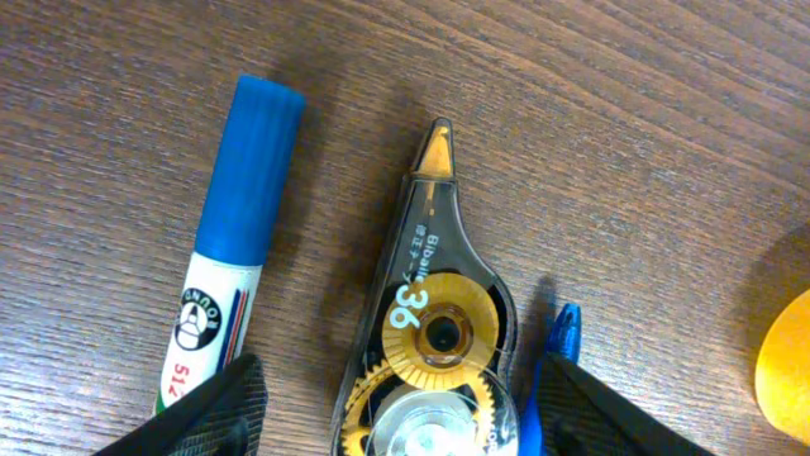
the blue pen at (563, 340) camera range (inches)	4.3
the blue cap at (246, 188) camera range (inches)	3.4
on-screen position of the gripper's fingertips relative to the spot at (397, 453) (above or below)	above
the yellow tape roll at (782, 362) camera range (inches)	4.9
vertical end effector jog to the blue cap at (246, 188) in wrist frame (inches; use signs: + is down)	-1.7
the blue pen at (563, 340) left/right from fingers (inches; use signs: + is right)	+1.7
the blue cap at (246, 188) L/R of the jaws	left
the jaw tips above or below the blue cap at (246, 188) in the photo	below
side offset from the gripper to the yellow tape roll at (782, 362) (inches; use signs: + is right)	+4.5
